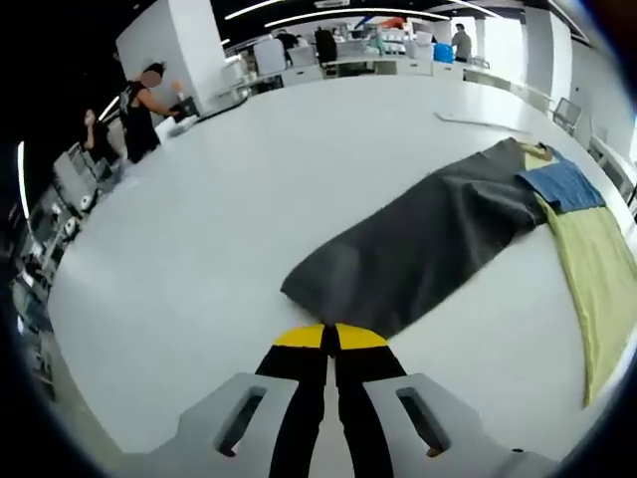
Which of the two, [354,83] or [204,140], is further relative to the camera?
[354,83]

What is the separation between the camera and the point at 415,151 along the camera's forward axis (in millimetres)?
261

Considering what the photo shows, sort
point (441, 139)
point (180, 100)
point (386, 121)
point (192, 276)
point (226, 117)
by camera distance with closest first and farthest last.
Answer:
point (192, 276) < point (441, 139) < point (386, 121) < point (226, 117) < point (180, 100)

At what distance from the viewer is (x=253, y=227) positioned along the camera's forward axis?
214mm

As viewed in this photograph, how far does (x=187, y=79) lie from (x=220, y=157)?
2.325 meters

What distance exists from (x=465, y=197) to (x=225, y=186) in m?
0.310

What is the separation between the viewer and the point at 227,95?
1.874 m

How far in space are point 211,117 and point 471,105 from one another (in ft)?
3.154

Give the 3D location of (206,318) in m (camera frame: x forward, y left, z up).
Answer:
(0.154, 0.107, -0.073)

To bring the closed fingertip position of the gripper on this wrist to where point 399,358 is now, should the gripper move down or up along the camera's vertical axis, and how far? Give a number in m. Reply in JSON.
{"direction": "down", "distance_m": 0.031}

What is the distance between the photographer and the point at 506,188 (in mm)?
178

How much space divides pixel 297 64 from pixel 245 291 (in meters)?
2.376

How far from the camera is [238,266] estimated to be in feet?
0.606

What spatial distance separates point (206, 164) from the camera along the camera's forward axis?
0.357 m

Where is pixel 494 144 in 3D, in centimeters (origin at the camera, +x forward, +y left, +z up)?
(25.9, -29.3, 15.9)

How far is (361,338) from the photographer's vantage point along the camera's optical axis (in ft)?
0.298

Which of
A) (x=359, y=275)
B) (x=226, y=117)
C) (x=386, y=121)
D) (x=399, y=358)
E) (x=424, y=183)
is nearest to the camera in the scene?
(x=399, y=358)

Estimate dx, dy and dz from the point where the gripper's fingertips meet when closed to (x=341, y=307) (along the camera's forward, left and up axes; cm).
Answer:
(0.5, -1.2, 0.4)

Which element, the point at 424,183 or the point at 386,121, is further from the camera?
the point at 386,121

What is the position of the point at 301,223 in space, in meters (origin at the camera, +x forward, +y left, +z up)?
(0.206, 0.026, 0.011)

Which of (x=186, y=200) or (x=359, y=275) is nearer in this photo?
(x=359, y=275)

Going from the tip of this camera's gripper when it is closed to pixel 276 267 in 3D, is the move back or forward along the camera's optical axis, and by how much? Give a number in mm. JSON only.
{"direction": "forward", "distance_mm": 54}

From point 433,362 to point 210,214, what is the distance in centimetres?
28.4

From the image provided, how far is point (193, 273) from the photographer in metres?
0.188

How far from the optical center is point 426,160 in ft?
0.801

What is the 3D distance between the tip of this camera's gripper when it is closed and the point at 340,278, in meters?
0.031

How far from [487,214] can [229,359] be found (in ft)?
0.859
